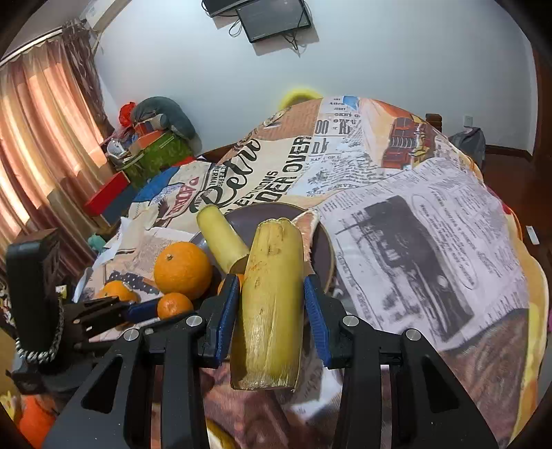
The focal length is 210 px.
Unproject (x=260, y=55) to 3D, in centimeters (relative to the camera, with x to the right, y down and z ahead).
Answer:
(-6.1, -110.8, 103.4)

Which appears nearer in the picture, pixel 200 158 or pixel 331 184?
pixel 331 184

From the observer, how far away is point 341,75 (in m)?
1.02

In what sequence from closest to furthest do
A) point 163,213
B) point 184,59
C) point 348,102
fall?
point 163,213, point 348,102, point 184,59

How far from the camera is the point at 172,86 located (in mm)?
1271

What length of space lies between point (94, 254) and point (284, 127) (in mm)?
1763

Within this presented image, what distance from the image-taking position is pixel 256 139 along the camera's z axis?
0.51m

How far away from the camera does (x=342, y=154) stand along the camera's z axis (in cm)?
38.5

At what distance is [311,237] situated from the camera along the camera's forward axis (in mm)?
198

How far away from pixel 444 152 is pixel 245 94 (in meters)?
1.35

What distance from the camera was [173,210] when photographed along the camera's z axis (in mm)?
385

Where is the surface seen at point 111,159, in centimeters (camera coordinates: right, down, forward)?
(-136.7, -60.0, 140.0)

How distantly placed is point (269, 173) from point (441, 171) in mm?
321

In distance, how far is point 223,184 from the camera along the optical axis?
1.438 feet

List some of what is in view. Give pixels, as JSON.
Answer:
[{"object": "curtains", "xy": [41, 138]}]

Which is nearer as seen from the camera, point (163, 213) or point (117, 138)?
point (163, 213)

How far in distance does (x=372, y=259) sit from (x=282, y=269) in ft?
0.37

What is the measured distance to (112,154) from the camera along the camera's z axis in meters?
1.38
